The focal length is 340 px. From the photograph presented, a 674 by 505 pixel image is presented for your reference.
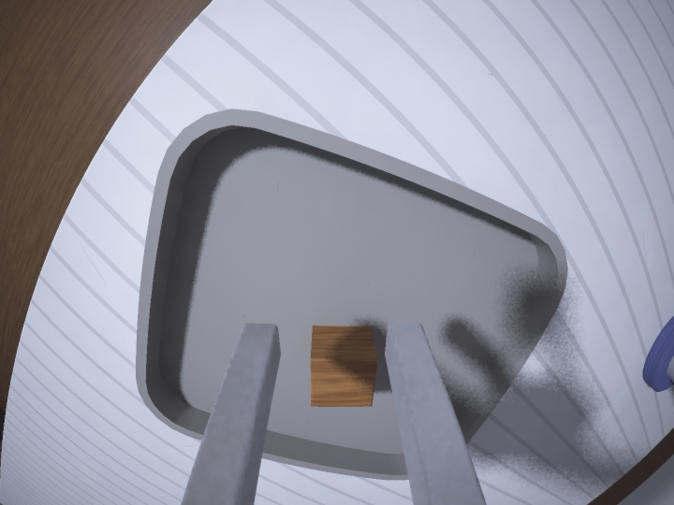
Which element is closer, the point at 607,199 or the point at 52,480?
the point at 607,199

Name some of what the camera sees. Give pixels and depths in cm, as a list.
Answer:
- cube (343,367): 16.0 cm
- tray (330,267): 17.8 cm

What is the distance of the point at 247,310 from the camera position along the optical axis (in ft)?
0.606

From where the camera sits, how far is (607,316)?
0.665 ft

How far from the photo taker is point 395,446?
0.226 metres

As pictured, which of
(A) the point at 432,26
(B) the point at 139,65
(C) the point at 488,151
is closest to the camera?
(A) the point at 432,26

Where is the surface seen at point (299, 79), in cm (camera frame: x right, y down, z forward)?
(-1.8, -8.4, 15.0)

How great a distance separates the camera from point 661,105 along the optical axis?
0.151 m

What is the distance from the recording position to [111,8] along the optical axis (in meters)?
0.763

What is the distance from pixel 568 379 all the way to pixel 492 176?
0.186 metres

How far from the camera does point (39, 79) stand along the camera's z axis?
809 millimetres

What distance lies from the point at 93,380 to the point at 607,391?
1.463 ft

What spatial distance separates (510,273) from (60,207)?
1393mm

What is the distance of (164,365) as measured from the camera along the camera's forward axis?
19.7 cm

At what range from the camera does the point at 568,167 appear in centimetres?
16.7

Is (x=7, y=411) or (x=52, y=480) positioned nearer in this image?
(x=7, y=411)

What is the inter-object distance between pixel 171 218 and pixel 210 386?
11.5cm

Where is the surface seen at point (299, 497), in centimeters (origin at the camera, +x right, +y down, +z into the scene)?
(-3.4, 22.2, 25.2)
